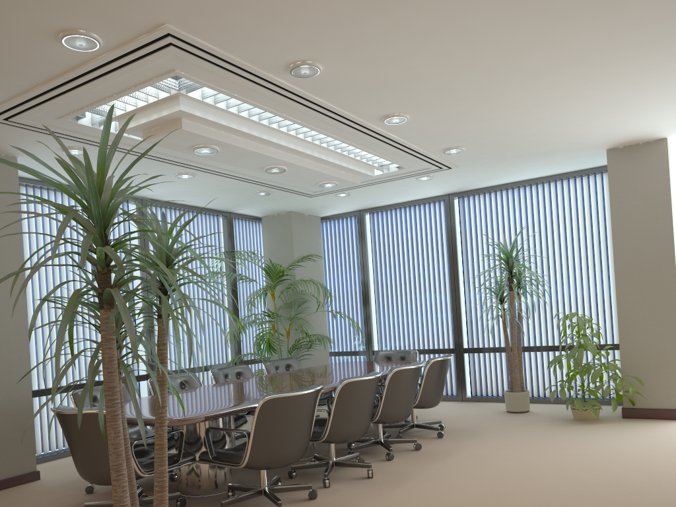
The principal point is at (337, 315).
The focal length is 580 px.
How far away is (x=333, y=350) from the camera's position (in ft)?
32.2

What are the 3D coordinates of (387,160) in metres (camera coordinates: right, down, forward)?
(0.54, -1.71, 6.39)

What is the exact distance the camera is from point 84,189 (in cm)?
180

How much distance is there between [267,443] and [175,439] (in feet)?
3.78

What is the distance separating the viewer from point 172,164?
19.7ft

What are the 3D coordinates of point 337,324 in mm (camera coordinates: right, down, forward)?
(-6, 152, 9819)

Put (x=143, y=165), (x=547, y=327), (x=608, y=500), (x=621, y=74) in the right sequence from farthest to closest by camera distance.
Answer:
(x=547, y=327)
(x=143, y=165)
(x=621, y=74)
(x=608, y=500)

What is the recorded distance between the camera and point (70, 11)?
307 centimetres

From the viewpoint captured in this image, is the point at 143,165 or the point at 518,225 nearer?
the point at 143,165

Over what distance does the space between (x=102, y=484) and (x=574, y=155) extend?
235 inches

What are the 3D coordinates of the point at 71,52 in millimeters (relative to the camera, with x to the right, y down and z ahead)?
(-1610, -1590, 3519)

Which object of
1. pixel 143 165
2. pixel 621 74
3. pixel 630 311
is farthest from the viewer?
pixel 630 311

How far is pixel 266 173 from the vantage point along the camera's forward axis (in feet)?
19.6

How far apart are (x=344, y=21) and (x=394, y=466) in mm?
3532

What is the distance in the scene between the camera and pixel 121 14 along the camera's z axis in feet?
10.3

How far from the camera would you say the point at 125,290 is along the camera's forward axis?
2046 mm

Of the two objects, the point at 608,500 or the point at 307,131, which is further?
the point at 307,131

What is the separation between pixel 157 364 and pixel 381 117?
143 inches

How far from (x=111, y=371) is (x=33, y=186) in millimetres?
5367

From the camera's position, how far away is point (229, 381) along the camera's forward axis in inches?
240

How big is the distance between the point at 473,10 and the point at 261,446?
2.99 metres

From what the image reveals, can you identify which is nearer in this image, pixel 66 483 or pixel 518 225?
pixel 66 483

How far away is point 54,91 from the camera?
4.03m
